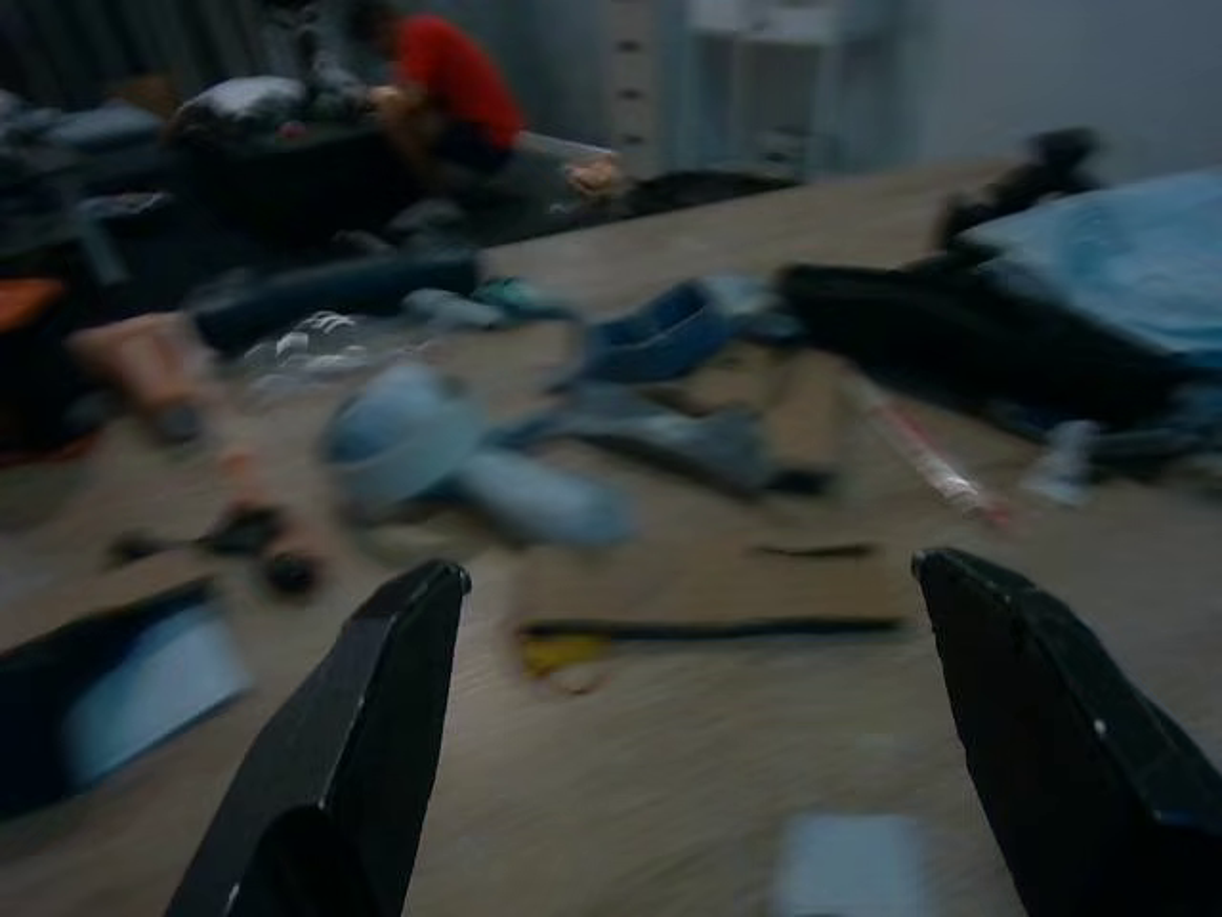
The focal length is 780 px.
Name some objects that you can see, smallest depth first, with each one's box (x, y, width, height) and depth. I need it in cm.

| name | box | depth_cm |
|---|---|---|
| black bag | [915, 550, 307, 367] | 6.9 |
| yellow object | [521, 634, 90, 46] | 28.8 |
| cardboard piece | [519, 539, 388, 99] | 30.3 |
| gray cloth | [502, 384, 275, 113] | 35.6 |
| cardboard piece | [764, 352, 82, 120] | 38.7 |
| black bag | [777, 266, 413, 162] | 40.6 |
| blue denim cloth | [968, 170, 254, 199] | 40.7 |
| blue denim cloth | [561, 283, 174, 103] | 43.7 |
| cardboard piece | [69, 315, 130, 98] | 45.0 |

